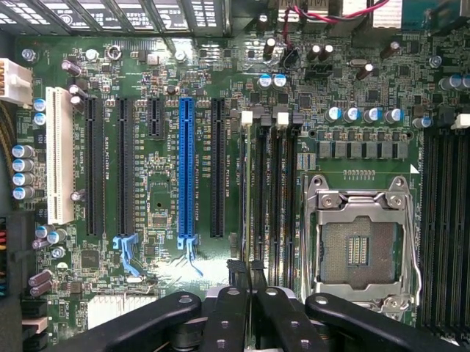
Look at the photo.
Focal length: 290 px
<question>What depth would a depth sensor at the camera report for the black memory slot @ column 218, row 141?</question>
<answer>19.1 centimeters</answer>
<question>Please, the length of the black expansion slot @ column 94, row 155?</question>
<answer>8.8 centimeters</answer>
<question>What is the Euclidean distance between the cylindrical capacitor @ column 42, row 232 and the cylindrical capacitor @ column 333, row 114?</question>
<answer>20.4 centimeters</answer>
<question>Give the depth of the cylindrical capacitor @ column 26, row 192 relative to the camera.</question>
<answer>18.7 centimeters</answer>
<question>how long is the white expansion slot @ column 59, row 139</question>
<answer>8.5 centimeters</answer>
